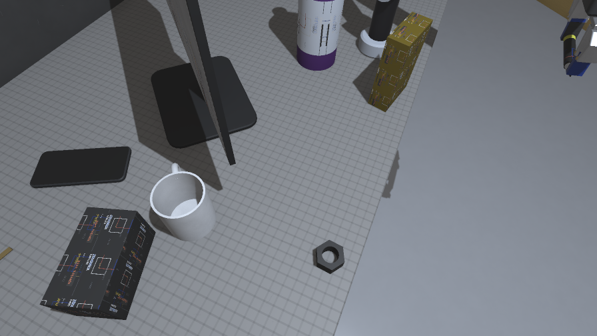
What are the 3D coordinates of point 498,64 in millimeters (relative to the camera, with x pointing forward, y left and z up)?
(1993, -1239, 643)

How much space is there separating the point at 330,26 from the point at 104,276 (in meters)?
0.556

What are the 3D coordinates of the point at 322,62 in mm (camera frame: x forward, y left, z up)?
(691, -51, 227)

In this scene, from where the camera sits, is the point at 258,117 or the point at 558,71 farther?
the point at 558,71

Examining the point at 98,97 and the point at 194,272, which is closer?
the point at 194,272

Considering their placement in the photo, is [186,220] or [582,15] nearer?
[186,220]

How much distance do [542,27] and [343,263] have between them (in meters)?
2.659

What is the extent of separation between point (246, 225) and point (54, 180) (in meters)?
0.328

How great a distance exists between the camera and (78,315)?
1.376 feet

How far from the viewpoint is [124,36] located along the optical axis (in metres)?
0.755

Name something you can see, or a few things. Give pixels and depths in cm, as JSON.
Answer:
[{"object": "box", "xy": [101, 265], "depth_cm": 38.7}, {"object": "phone", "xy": [81, 167], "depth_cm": 54.2}, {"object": "monitor", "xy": [186, 95], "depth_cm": 64.1}, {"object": "mug", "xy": [182, 201], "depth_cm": 51.3}]

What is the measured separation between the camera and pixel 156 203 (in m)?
0.446

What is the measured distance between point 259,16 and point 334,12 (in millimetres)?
287

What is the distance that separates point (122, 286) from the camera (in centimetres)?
40.8

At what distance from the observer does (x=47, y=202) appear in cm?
51.3

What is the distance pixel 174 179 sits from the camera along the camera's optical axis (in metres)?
0.464

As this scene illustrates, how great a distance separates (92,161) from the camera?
0.550 metres

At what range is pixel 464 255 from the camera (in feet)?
4.297
